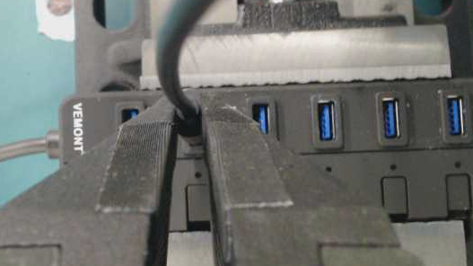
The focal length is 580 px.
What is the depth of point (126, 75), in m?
0.23
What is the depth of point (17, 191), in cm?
24.3
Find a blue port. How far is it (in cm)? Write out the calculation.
Position in the image: (327, 106)
Edges: (325, 101), (327, 140)
Size in pixels = √((327 − 325)² + (140 − 101)²) = 39 px
True size ≈ 1.3 cm
Depth = focal length × true size ÷ size in pixels = 580 × 1.3 ÷ 39 = 19.3 cm
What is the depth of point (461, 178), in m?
0.19
